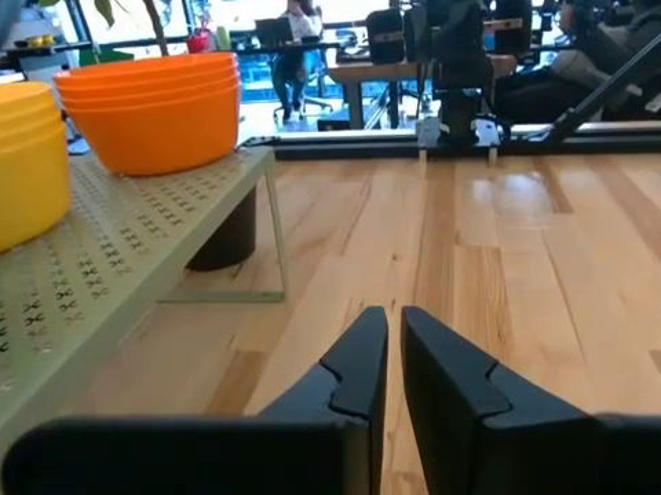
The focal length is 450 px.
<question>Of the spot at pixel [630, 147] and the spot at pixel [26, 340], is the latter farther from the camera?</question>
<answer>No</answer>
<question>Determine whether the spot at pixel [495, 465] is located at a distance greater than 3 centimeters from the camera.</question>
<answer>Yes</answer>
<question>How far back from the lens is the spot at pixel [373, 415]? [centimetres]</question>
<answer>Around 6.1 centimeters.</answer>
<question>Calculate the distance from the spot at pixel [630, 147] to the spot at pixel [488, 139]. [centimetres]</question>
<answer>Straight line: 21.2 centimeters.</answer>
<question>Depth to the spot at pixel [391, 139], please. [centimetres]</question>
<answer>Close to 79.3 centimeters.</answer>
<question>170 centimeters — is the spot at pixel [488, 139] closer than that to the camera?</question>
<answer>Yes</answer>
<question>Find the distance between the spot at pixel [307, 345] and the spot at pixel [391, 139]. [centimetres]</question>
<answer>Approximately 53.5 centimeters.</answer>
